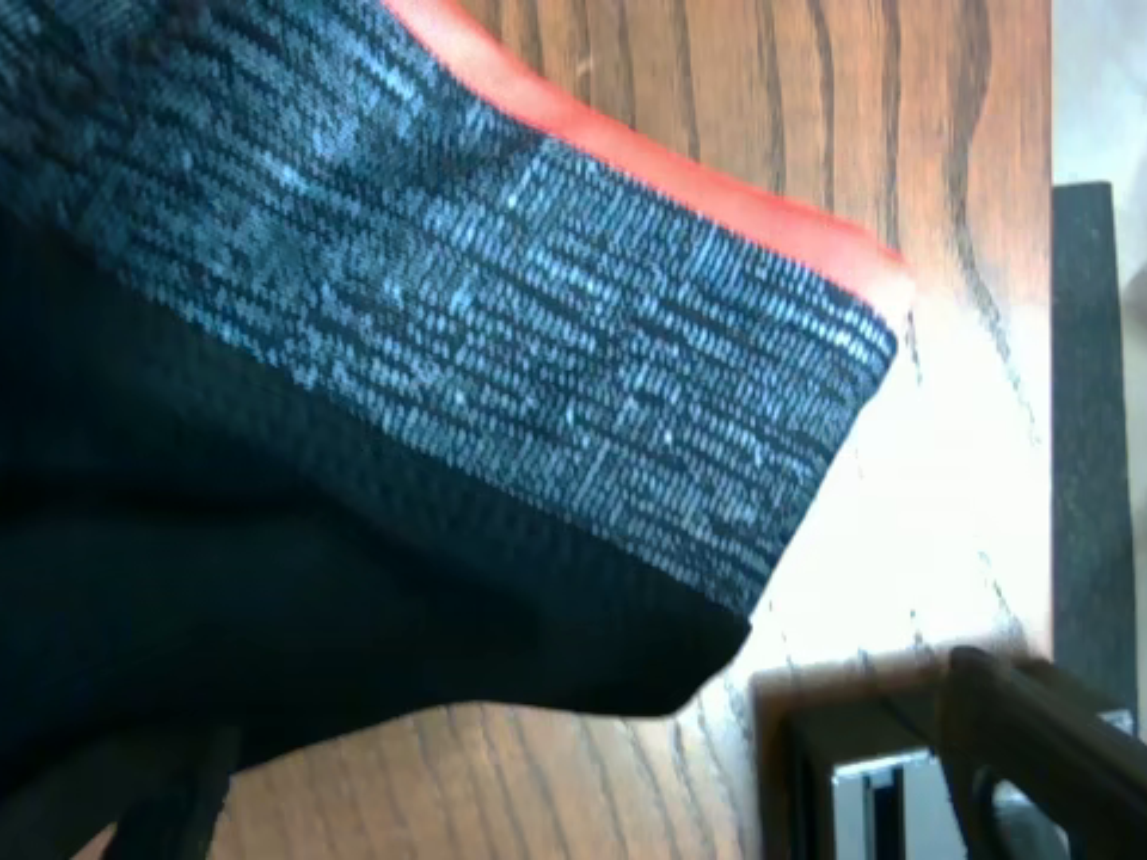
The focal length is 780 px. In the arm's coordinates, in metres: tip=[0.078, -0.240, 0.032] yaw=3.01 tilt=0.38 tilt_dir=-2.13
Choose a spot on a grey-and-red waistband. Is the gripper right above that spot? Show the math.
Grey-and-red waistband: at (541, 311)
Going straight down, the gripper lands at: (581, 711)
Gap right in the image ~ -0.006 m
Gap up in the image ~ 0.048 m
Image right, in the arm's axes = (cos(yaw), sin(yaw)) = (cos(3.01), sin(3.01)) = (-0.991, 0.131)
Image up, in the arm's axes = (-sin(yaw), cos(yaw)) = (-0.131, -0.991)
Move = gap right * image right + gap up * image up = -0.006 * (-0.991, 0.131) + 0.048 * (-0.131, -0.991) = (0.000, -0.048) m
Target = tip + move = (0.078, -0.240) + (0.000, -0.048) = (0.078, -0.288) m
Distance to move = sqrt(0.000**2 + (-0.048)**2) = 0.048 m
Lined up (within 0.02 m)? 0.048 >= 0.02, so no
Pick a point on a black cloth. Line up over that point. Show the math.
Black cloth: at (111, 526)
Going straight down, the gripper lands at: (581, 711)
Gap right in the image ~ -0.051 m
Gap up in the image ~ 0.025 m
Image right, in the arm's axes = (cos(yaw), sin(yaw)) = (cos(3.01), sin(3.01)) = (-0.991, 0.131)
Image up, in the arm's axes = (-sin(yaw), cos(yaw)) = (-0.131, -0.991)
Move = gap right * image right + gap up * image up = -0.051 * (-0.991, 0.131) + 0.025 * (-0.131, -0.991) = (0.047, -0.031) m
Target = tip + move = (0.078, -0.240) + (0.047, -0.031) = (0.125, -0.271) m
Distance to move = sqrt(0.047**2 + (-0.031)**2) = 0.056 m
Already lined up (within 0.02 m)? 0.056 >= 0.02, so no
